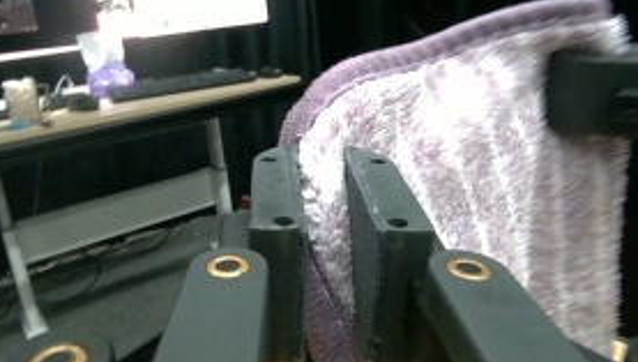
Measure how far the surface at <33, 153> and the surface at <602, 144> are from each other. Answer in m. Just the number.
1.056
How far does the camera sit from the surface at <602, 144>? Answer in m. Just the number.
0.158
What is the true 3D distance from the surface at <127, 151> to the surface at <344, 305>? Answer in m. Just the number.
2.092
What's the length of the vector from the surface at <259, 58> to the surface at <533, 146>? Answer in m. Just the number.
2.326
